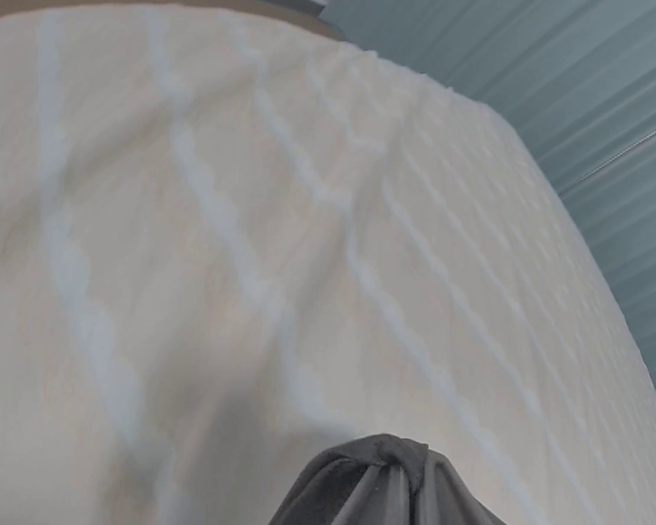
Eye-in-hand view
**Question:** how much further is point column 397, row 134 than point column 154, row 137 from the cam
Answer in centimetres.
**Answer:** 14.6

**Question:** how much further is point column 617, row 237 than point column 410, row 459 from the cam
Answer in centimetres.
**Answer:** 81.6

**Question:** how much further is point column 545, row 364 than point column 298, row 397 from the cam
Answer in centimetres.
**Answer:** 12.0

**Question:** What's the z-distance of point column 338, row 100 from the camera (centimetres)?
**Answer:** 27.8

**Question:** Report the point-to-point distance between point column 397, row 134 and point column 410, row 459. Answer in centimetres.
**Answer:** 30.3

**Question:** How far is point column 338, row 100 located from point column 154, row 137 (centimetres)?
**Answer:** 17.7

